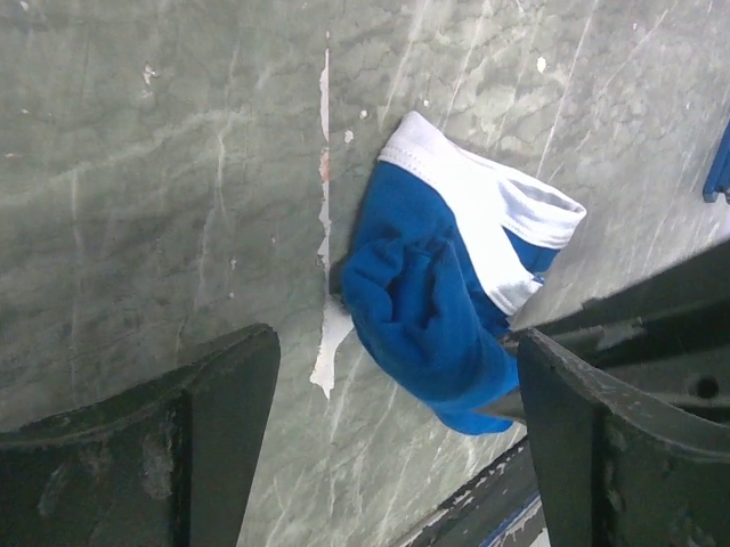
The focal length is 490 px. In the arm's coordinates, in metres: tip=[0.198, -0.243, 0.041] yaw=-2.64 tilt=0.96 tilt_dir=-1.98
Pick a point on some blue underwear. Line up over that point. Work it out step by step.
Blue underwear: at (437, 296)
Going straight down, the gripper lands at: (366, 321)
Offset right in the image ≈ 0.018 m
Offset up in the image ≈ 0.007 m
Image right, in the arm's axes = (cos(yaw), sin(yaw)) = (cos(-2.64), sin(-2.64)) = (-0.877, -0.481)
Image up, in the arm's axes = (-sin(yaw), cos(yaw)) = (0.481, -0.877)
Move = offset right × image right + offset up × image up = 0.018 × (-0.877, -0.481) + 0.007 × (0.481, -0.877) = (-0.012, -0.015) m
Target = tip + move = (0.198, -0.243) + (-0.012, -0.015) = (0.186, -0.258) m
Length of the move = √((-0.012)² + (-0.015)²) = 0.019 m
Lined up before the move (within 0.02 m)? 0.019 < 0.02, so yes
